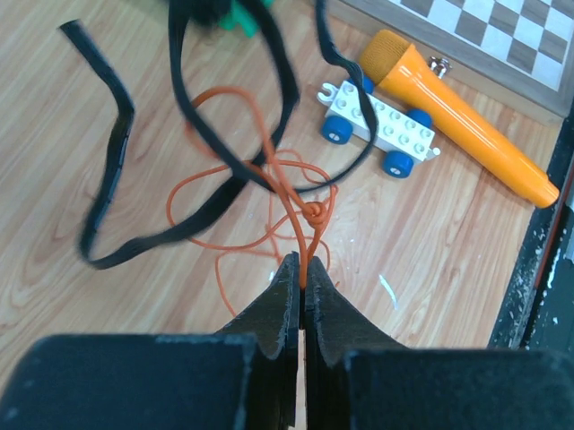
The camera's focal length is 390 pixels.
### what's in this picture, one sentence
A wrist-camera view of a black gripper at a tangle of orange cord on a wooden surface, with a few toys and a checkered board nearby.

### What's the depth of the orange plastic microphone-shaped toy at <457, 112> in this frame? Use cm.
The distance from the camera to the orange plastic microphone-shaped toy at <457, 112> is 34.6 centimeters.

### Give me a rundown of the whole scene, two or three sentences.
A dark gripper is over a light wood surface, with thin orange cord at its fingertips and a blurry black strap looping close to the camera. Towards the upper right are a white toy car base with blue wheels, an orange microphone-shaped object and part of a grey-and-white checkered board. A bit of something green shows at the top edge, and a dark speckled surface runs down the right side.

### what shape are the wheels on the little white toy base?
They're round.

